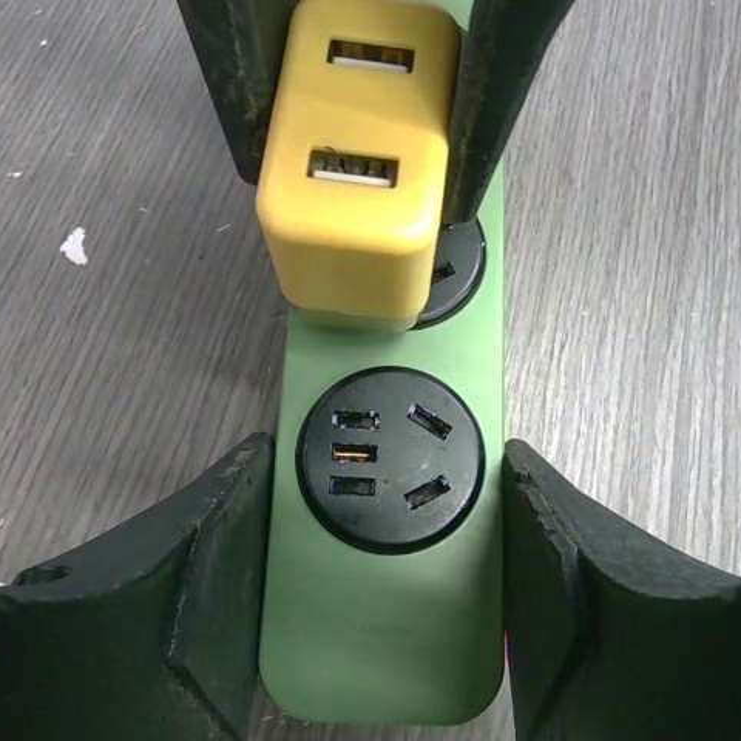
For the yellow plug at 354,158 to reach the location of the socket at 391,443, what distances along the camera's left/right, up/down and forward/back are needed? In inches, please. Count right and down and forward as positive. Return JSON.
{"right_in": 0.2, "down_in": 1.7, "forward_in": 1.4}
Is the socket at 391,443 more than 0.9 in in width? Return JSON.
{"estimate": true}
